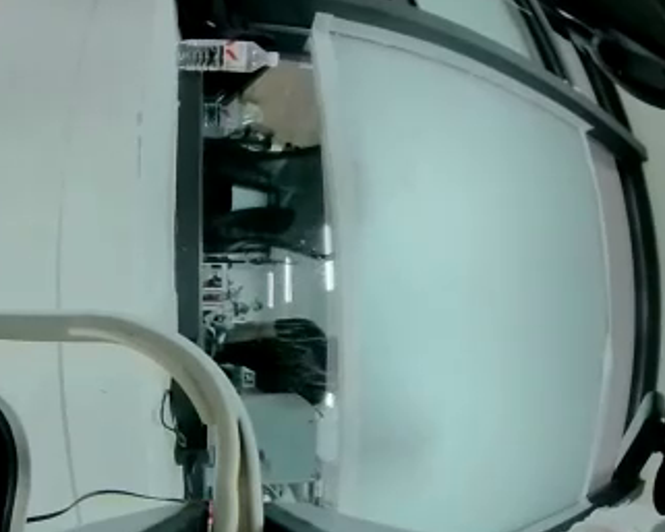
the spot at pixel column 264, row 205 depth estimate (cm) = 136.2
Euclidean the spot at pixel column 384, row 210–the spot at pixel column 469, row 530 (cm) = 104.5
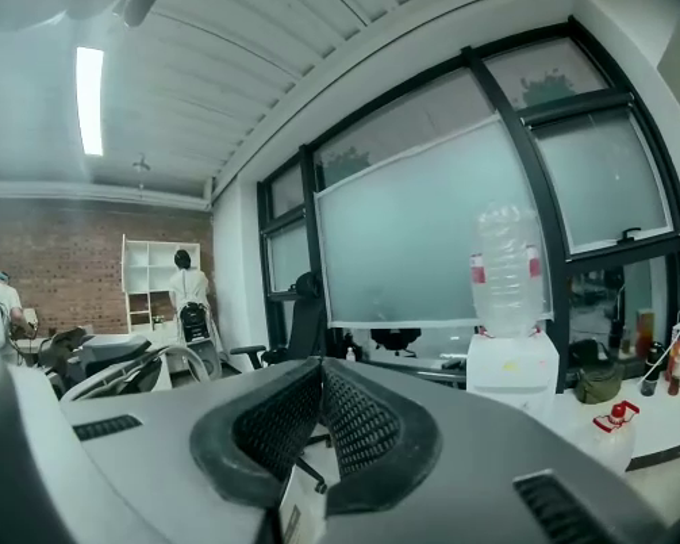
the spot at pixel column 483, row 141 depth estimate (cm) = 101.2
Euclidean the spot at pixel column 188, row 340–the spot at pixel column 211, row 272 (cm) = 147.6
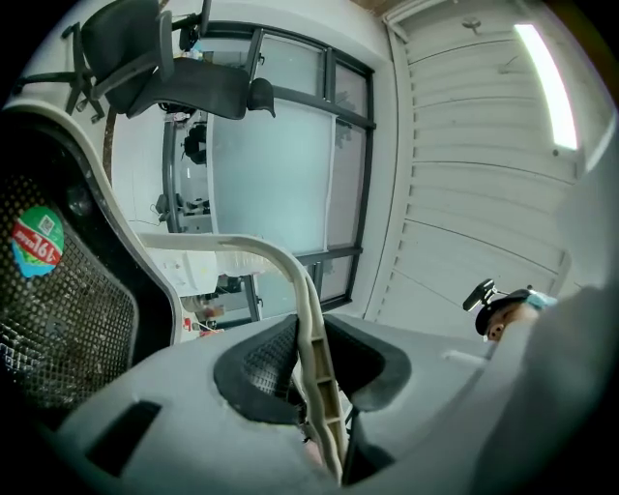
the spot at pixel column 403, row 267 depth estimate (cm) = 177.4
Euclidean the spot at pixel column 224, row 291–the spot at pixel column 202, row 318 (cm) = 45.4
